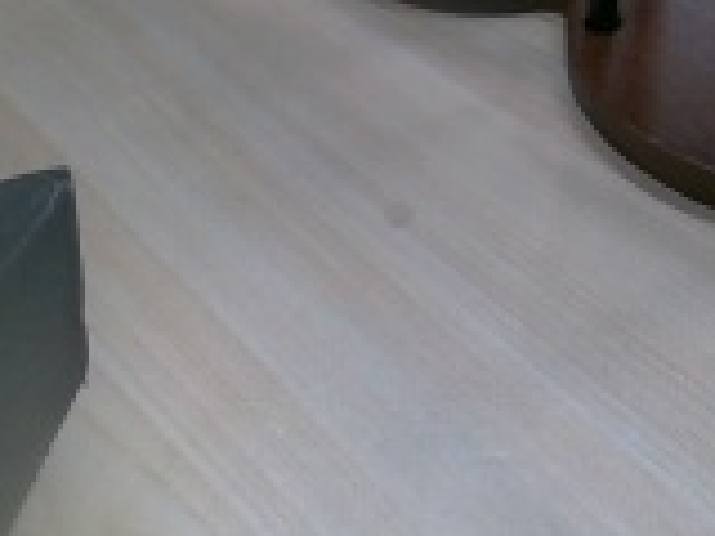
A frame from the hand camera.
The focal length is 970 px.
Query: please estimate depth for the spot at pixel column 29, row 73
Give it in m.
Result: Around 0.257m
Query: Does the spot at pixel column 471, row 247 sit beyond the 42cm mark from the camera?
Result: No
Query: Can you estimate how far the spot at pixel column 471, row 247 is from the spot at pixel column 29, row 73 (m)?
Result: Around 0.136m
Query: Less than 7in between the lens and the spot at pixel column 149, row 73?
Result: No
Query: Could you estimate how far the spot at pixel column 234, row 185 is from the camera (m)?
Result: Around 0.217m
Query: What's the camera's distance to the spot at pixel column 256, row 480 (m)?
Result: Around 0.170m
